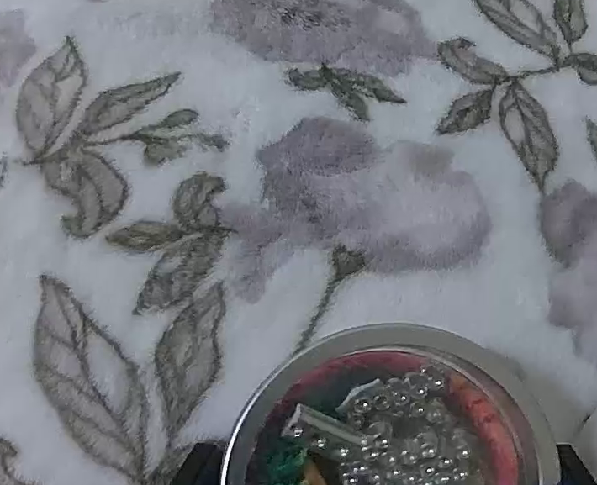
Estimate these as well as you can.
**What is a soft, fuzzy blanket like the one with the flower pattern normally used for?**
Keeping warm

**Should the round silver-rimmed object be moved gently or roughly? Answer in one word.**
Gently

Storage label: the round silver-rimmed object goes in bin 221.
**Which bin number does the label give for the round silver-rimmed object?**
The label says it goes in bin 221.

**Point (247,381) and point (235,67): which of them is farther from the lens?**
Point (235,67).

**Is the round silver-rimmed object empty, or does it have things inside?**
It has things inside

